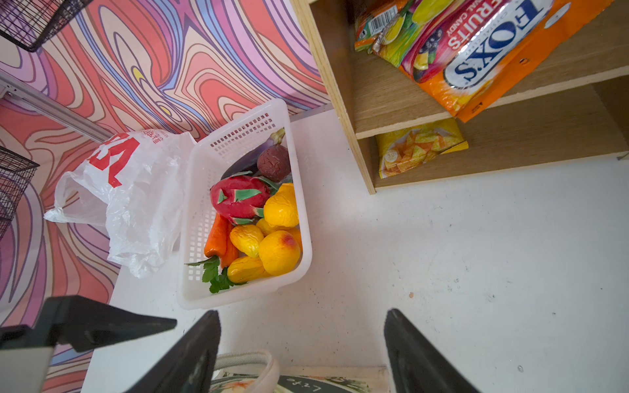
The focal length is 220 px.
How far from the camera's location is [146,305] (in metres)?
0.566

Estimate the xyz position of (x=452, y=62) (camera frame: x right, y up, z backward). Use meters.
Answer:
(0.151, 0.126, -0.221)

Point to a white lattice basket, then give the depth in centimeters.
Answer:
(194, 238), 45.0 centimeters

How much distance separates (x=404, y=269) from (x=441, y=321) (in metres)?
0.076

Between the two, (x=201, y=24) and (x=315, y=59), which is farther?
(x=201, y=24)

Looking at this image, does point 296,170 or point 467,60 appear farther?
point 296,170

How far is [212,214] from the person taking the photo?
1.668 ft

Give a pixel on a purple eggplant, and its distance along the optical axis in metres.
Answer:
(248, 158), 0.513 metres

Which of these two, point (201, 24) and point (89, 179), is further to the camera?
point (89, 179)

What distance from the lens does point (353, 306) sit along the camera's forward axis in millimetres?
356

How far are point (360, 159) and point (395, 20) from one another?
155 mm

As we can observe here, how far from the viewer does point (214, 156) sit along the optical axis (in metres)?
0.559

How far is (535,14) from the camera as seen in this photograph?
0.642 feet

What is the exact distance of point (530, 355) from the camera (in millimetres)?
257

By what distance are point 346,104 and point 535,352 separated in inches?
13.64

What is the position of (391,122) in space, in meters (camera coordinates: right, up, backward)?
(0.100, 0.077, -0.247)

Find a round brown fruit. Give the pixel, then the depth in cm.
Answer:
[274, 163], 45.9 cm

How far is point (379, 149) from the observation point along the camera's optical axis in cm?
39.6

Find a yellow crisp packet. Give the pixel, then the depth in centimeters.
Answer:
(418, 146), 35.5 centimeters

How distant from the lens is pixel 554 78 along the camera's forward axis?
194mm

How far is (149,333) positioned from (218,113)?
556 mm

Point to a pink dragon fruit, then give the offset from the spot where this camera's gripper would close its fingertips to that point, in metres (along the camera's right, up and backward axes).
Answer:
(238, 197), offset (-0.119, 0.047, -0.321)

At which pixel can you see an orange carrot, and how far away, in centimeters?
[216, 238], 44.6 centimeters
